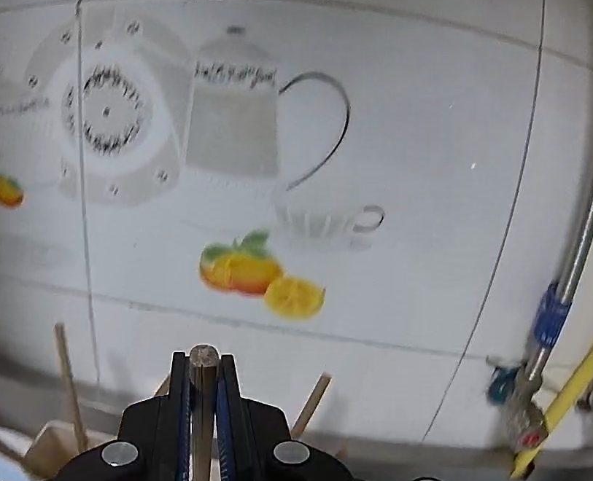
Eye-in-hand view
Q: I need to know: is pixel <273, 216> nearer the camera than pixel <467, 80> is?
A: nope
Q: I need to know: is pixel <187, 295> nearer the camera than pixel <111, 70> is?
A: nope
Q: I need to know: is pixel <80, 364> nearer the camera than pixel <317, 36> is?
A: nope
Q: How far into the scene is pixel <259, 237>, counting from the camera?
A: The camera is separated from pixel <259, 237> by 332 mm.
